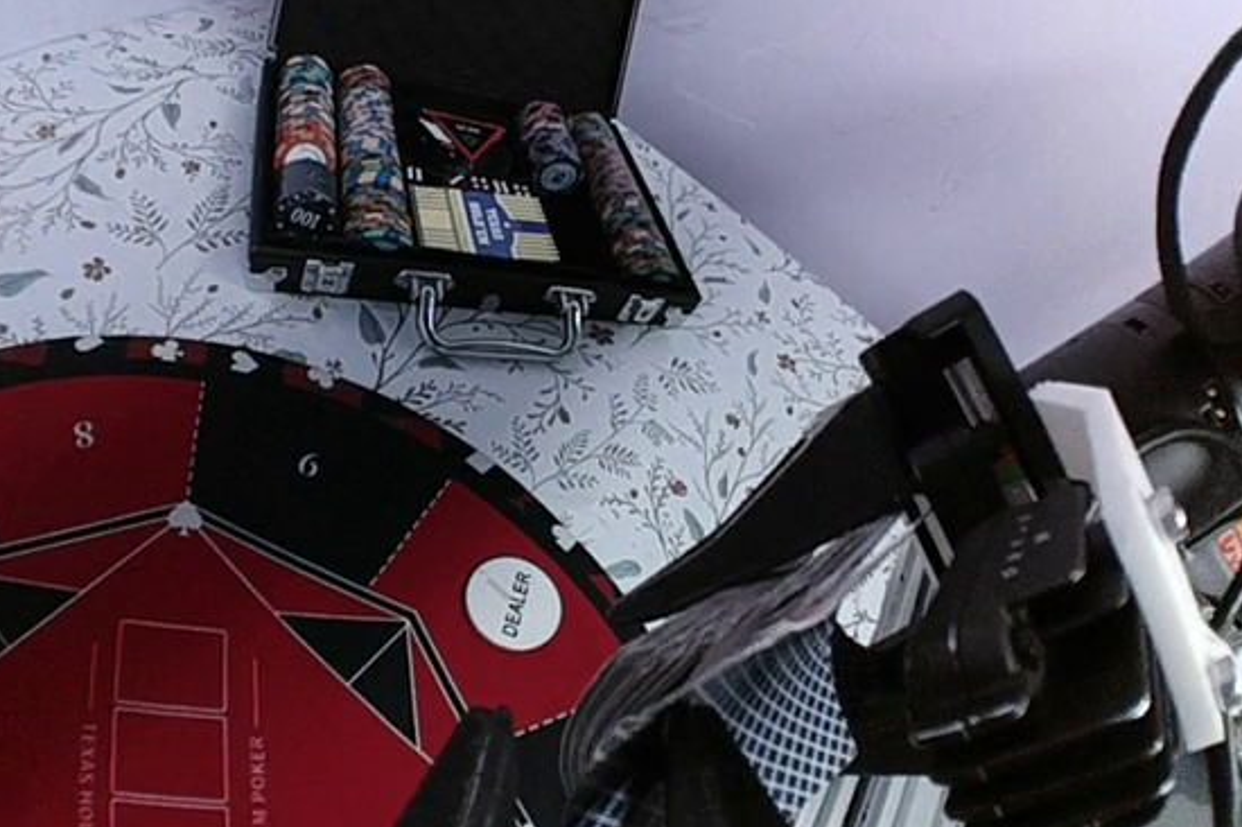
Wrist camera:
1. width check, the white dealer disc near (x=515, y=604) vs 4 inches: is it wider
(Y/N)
N
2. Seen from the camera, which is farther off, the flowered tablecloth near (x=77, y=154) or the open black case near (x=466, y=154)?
the open black case
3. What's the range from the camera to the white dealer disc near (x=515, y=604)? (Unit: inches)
13.6 inches
